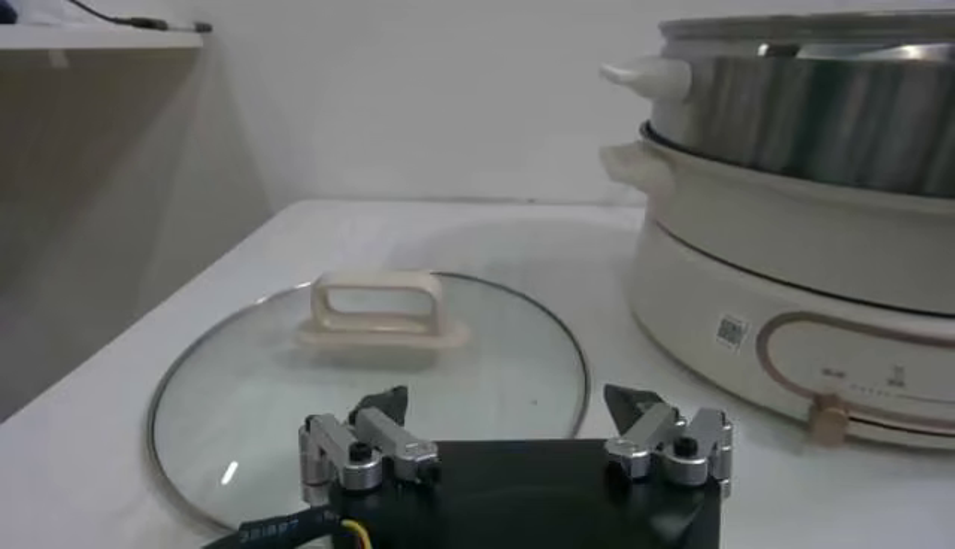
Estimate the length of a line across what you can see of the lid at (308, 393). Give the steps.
Physical span ≈ 28.4 cm
Edges: (148, 437), (563, 324)
Apparent span = √((563 - 148)² + (437 - 324)²) = 430 px
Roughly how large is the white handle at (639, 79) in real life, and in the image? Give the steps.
Physical span ≈ 4.9 cm
Edges: (606, 79), (691, 79)
Apparent span = 691 - 606 = 85 px
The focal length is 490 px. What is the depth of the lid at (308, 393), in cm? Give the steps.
Distance from the camera = focal length × physical span / apparent span = 490 × 28.4 / 430 = 32.4 cm
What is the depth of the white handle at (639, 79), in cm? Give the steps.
Distance from the camera = focal length × physical span / apparent span = 490 × 4.9 / 85 = 28.2 cm
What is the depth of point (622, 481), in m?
0.147
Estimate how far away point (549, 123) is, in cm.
62.4
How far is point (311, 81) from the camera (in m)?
0.619
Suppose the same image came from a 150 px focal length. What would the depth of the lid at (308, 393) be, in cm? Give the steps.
Distance from the camera = focal length × physical span / apparent span = 150 × 28.4 / 430 = 9.9 cm
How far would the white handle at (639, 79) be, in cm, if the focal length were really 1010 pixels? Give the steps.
Distance from the camera = focal length × physical span / apparent span = 1010 × 4.9 / 85 = 58.2 cm
